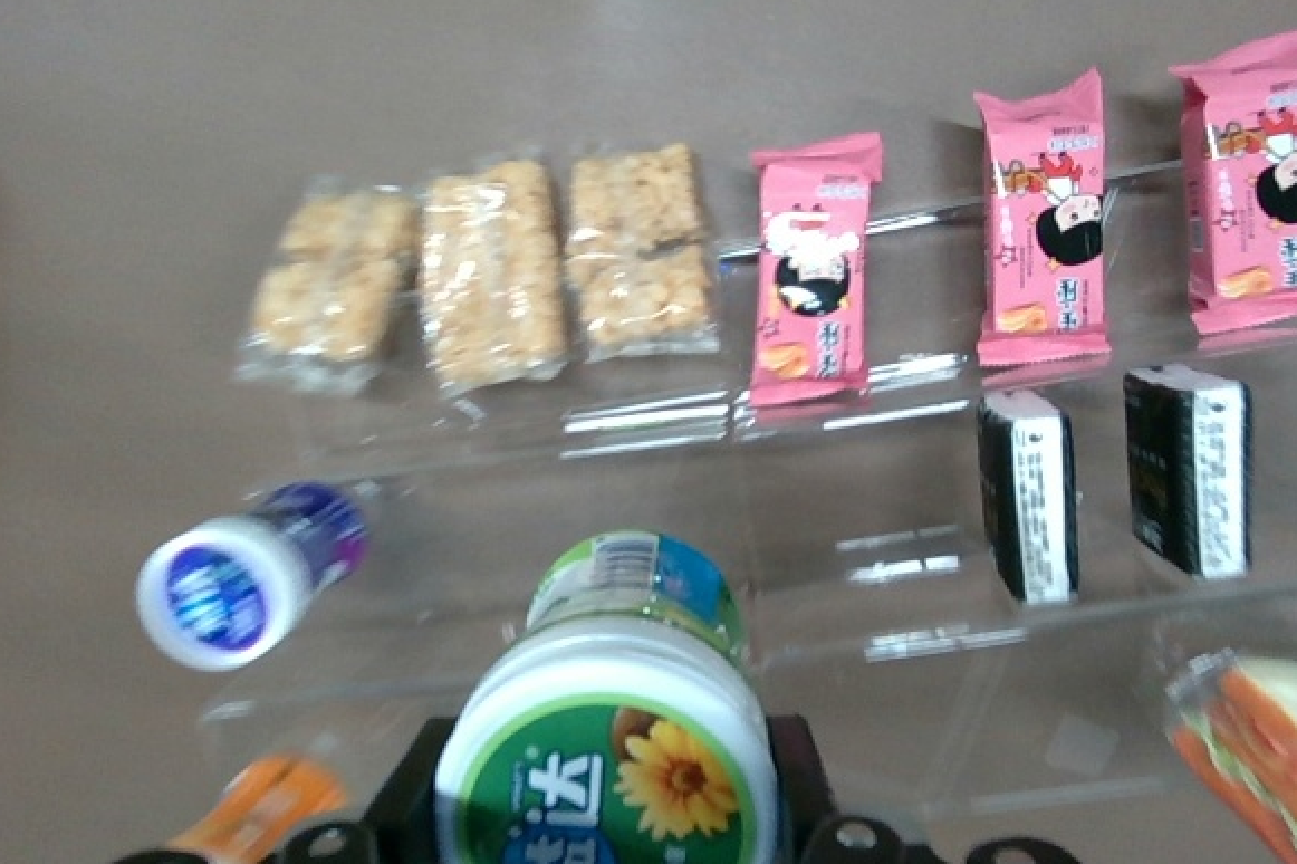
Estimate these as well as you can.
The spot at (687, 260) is 4 cm above the table.
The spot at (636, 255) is 4 cm above the table.
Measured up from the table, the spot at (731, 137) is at 0 cm.
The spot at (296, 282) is 5 cm above the table.
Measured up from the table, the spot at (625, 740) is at 35 cm.
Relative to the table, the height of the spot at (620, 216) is 3 cm.
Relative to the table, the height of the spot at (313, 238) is 3 cm.
